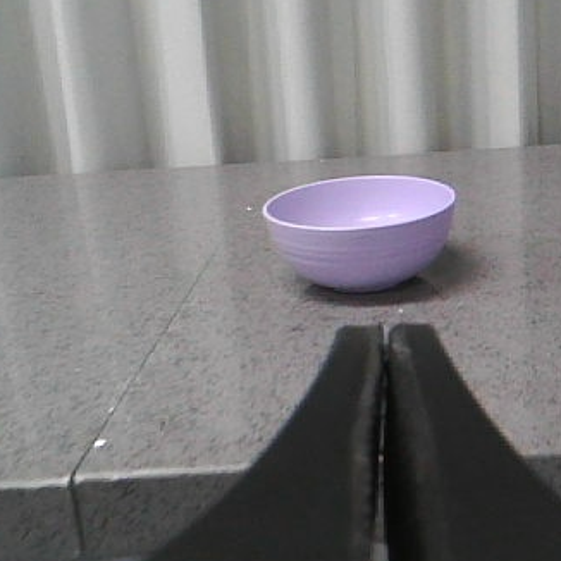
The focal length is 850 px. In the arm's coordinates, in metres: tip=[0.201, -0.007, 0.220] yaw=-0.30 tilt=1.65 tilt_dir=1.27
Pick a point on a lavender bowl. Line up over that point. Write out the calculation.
Lavender bowl: at (360, 234)
Where the gripper would land: below the picture
Offset right in the picture ~ -0.022 m
Offset up in the picture ~ 0.389 m
Picture right, in the arm's axes = (cos(yaw), sin(yaw)) = (cos(-0.30), sin(-0.30)) = (0.955, -0.296)
Picture up, in the arm's axes = (-sin(yaw), cos(yaw)) = (0.296, 0.955)
Move = offset right * picture right + offset up * picture up = -0.022 * (0.955, -0.296) + 0.389 * (0.296, 0.955) = (0.094, 0.378) m
Goal = tip + move = (0.201, -0.007) + (0.094, 0.378) = (0.295, 0.371) m
Distance to move = sqrt(0.094**2 + 0.378**2) = 0.390 m
Lined up before the move (within 0.02 m)? 0.390 >= 0.02, so no
